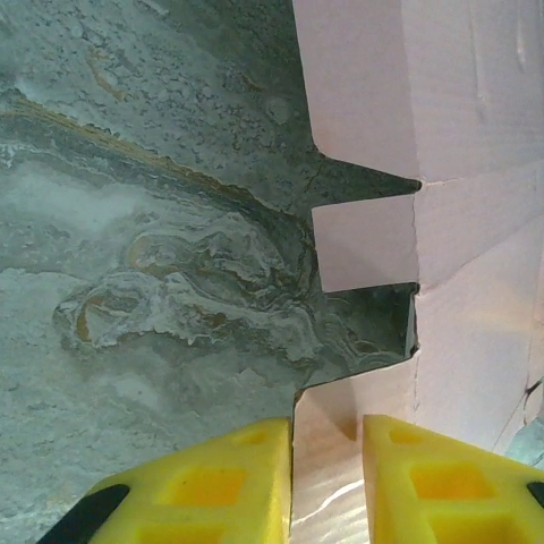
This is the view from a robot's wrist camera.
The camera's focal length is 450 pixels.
Aiming the tool tip at the box at (425,90) without moving forward requires 0.030 m to the right and 0.064 m up.
Judging by eye, the box at (425,90) is 0.135 m from the camera.
